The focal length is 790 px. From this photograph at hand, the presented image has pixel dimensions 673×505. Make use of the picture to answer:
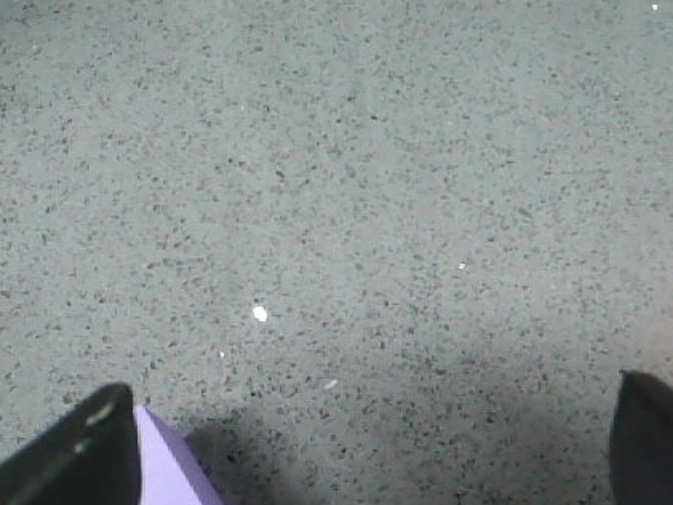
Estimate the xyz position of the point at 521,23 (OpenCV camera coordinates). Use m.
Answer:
(0.088, -0.109, 0.367)

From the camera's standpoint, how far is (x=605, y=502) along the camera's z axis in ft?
0.93

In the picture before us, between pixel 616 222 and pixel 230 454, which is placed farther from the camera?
pixel 616 222

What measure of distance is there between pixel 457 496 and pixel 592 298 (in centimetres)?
9.5

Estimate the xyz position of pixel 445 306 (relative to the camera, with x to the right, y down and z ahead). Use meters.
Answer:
(0.044, 0.021, 0.314)

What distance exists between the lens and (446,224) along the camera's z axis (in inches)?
12.90

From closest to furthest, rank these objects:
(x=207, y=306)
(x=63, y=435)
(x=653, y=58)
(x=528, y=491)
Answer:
(x=63, y=435)
(x=528, y=491)
(x=207, y=306)
(x=653, y=58)

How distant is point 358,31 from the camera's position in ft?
1.20

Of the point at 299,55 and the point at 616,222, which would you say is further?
the point at 299,55

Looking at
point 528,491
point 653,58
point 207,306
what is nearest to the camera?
point 528,491

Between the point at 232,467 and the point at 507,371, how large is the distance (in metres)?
0.11

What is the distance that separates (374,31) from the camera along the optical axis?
36.6cm

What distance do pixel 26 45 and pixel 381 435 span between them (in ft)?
0.78

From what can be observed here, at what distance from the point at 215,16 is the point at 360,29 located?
0.226ft

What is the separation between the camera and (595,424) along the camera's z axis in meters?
0.29

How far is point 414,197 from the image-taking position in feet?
1.09

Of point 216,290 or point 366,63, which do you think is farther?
point 366,63

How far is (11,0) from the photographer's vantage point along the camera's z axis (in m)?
0.38

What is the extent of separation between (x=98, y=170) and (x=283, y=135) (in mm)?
80

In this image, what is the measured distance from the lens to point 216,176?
1.111 feet

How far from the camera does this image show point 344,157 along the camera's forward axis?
13.41 inches

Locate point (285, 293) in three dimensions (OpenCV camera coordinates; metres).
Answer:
(-0.020, 0.016, 0.318)

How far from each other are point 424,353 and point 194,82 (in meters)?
0.16
